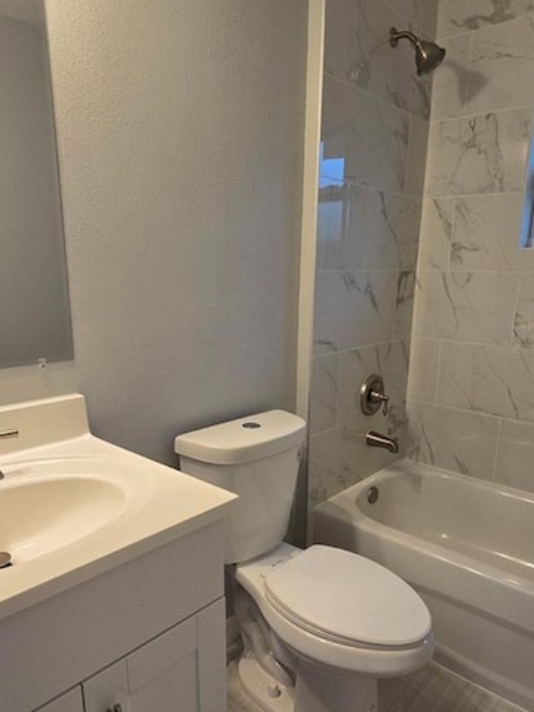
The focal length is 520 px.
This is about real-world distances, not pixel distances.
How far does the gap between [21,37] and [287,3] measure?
0.84 metres

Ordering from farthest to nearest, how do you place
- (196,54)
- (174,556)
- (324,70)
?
(324,70)
(196,54)
(174,556)

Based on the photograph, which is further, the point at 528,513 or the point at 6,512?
the point at 528,513

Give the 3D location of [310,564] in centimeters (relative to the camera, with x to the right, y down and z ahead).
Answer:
(12, 60, 142)

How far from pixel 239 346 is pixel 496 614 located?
1.11m

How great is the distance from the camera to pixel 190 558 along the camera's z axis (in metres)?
0.83

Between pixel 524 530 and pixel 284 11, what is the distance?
6.47 ft

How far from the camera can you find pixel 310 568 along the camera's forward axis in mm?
1395

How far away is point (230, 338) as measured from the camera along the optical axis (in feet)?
5.11

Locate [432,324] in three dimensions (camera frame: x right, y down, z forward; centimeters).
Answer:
(71, -12, 223)

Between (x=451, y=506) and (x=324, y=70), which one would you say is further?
(x=451, y=506)

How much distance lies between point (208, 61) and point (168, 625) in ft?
4.35

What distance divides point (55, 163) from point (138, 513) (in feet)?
2.49

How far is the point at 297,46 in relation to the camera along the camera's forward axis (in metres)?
1.64

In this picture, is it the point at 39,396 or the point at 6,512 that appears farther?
the point at 39,396

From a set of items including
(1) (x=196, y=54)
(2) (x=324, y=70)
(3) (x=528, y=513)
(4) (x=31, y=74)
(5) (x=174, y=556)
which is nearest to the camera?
(5) (x=174, y=556)

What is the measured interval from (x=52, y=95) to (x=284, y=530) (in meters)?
1.26

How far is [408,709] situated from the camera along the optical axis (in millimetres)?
1473

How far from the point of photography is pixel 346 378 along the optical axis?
6.37 ft

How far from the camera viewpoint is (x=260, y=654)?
1536 millimetres

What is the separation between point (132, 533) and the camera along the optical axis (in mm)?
751

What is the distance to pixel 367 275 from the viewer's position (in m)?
1.95

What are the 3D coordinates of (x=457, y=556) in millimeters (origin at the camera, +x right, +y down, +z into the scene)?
(598, 637, 1569)
